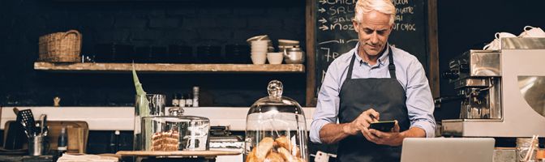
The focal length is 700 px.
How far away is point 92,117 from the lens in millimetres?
5133

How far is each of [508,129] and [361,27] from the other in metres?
1.15

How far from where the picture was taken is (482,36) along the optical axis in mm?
5098

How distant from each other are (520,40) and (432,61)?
138cm

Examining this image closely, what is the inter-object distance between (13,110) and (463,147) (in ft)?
12.4

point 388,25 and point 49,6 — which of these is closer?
point 388,25

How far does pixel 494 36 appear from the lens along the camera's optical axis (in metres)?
5.08

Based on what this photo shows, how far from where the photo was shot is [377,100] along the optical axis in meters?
3.04

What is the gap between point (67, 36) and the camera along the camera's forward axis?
4.87 metres

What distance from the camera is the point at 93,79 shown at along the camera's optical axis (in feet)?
17.5

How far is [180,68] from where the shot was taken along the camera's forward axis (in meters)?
4.91

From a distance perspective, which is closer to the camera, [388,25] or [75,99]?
[388,25]

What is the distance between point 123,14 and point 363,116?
3117 millimetres

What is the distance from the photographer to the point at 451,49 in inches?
202

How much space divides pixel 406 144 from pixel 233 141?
2.15 m

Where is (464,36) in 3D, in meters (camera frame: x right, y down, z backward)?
(1.40, -0.33, -5.12)

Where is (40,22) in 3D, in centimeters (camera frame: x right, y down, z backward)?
(-177, -45, -536)

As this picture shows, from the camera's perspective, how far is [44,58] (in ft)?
16.3

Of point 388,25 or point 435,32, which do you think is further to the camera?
point 435,32

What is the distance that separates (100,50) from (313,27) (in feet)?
5.06

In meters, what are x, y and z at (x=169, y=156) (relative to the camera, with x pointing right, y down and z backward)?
(-0.35, 0.26, -2.43)
